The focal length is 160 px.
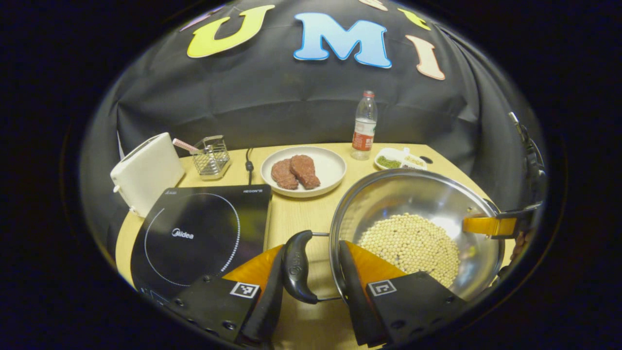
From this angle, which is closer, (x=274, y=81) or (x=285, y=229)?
(x=285, y=229)

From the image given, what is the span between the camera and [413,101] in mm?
441

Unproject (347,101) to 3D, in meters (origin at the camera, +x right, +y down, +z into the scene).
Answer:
(0.123, -0.287, 0.457)

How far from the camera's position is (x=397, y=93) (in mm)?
421

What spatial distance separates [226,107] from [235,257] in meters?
0.498

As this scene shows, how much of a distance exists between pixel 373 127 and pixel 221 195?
0.406 meters

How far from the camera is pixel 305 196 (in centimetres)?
30.9

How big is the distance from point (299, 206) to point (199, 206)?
193 mm

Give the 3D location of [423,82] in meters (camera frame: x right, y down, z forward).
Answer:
(0.456, -0.437, 0.385)

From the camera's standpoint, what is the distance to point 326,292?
0.519 feet

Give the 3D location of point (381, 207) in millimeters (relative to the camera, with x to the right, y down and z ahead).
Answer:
(113, 55, 226)

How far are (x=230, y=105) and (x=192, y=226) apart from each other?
1.426ft

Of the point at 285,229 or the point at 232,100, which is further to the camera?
the point at 232,100

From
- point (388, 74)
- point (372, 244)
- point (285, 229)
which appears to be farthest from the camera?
point (388, 74)

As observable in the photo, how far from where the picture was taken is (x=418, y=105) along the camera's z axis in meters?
0.453

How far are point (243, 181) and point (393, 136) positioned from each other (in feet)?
1.884

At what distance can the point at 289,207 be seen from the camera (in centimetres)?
30.2

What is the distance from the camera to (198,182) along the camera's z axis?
1.216 ft

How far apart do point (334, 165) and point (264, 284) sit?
1.206 ft

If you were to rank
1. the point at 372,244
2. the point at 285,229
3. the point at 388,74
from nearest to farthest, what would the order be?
the point at 372,244 < the point at 285,229 < the point at 388,74

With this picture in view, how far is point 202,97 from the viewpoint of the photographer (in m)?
0.367

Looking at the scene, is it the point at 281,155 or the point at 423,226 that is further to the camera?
the point at 281,155

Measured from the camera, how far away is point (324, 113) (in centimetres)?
48.3
